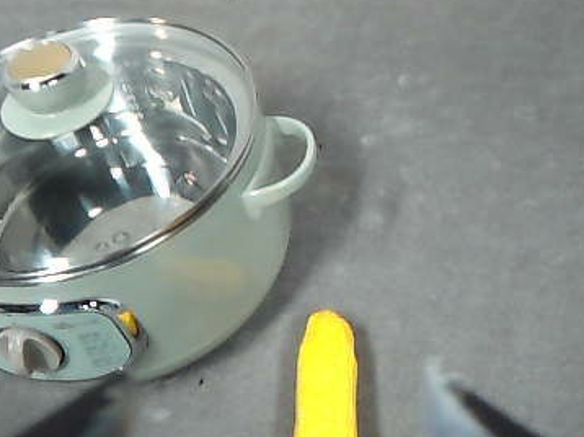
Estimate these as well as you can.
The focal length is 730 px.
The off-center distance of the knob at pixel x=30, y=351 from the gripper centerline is fifteen centimetres to the left.
